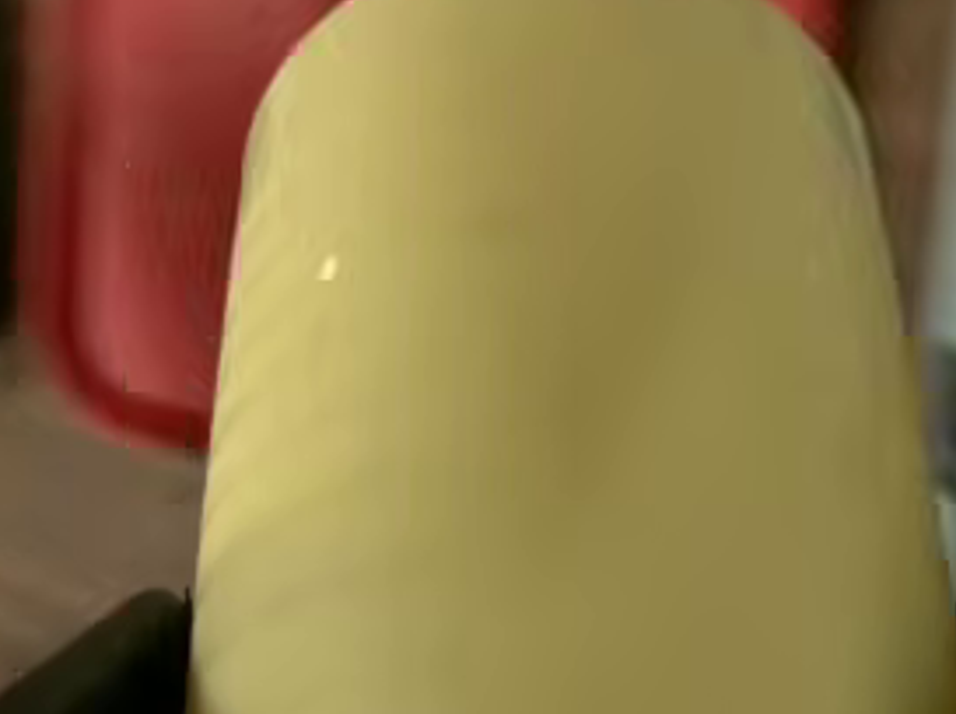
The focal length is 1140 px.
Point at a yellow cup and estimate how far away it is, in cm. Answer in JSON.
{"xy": [562, 414], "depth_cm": 7.8}
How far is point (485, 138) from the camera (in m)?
0.092
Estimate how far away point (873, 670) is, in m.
0.076
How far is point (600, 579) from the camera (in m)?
0.072
